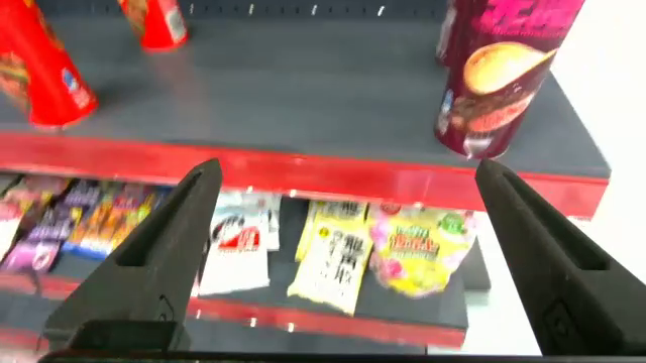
Which of the spot at pixel (437, 77) and the spot at pixel (490, 75) is the camera farther from?
the spot at pixel (437, 77)
Report the depth value at the spot at pixel (537, 21). Measure in cm.
~20.2 cm
The spot at pixel (438, 301) — depth, in cm?
~64.7 cm
distance camera the spot at pixel (196, 223)
Measure in cm.
~9.9 cm
